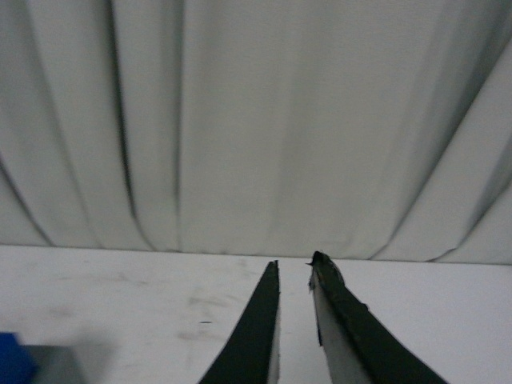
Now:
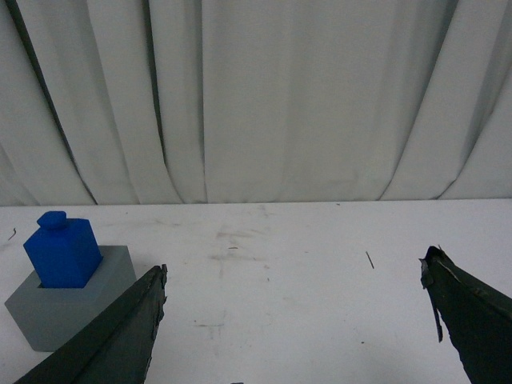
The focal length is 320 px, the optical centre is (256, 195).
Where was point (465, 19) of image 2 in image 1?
[495, 95]
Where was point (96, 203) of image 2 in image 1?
[52, 245]
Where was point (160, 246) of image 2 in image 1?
[121, 315]
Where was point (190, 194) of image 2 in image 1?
[161, 242]
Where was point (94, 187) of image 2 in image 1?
[48, 231]
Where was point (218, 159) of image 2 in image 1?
[195, 214]
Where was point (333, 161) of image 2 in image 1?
[326, 223]
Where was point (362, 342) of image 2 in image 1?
out of view
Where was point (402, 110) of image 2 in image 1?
[409, 179]
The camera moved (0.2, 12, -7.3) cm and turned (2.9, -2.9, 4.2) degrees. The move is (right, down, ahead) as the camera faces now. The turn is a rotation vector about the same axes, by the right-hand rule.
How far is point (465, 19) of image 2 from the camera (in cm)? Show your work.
Match in image 1: (495, 95)
Lens distortion: small
Corrected for the turn = (495, 95) rotated by (-2.9, 2.9, -4.2) degrees = (509, 91)
Shift in y = 91 − 19 = 72 px
Pixels from centre = 91 − 195 = -104 px
Depth = (focal length × move down − pixels from centre × move ahead) / shift = (320 × 12 − (-104) × (-7.3)) / 72 = (3840 − 759.2) / 72 = 3080.8 / 72 = 42.8 cm
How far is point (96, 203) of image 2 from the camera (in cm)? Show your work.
Match in image 1: (52, 245)
Lens distortion: small
Corrected for the turn = (52, 245) rotated by (-2.9, 2.9, -4.2) degrees = (77, 274)
Shift in y = 274 − 203 = 71 px
Pixels from centre = 274 − 195 = 79 px
Depth = (focal length × move down − pixels from centre × move ahead) / shift = (320 × 12 − 79 × (-7.3)) / 71 = (3840 − (-576.7)) / 71 = 4416.7 / 71 = 62.2 cm
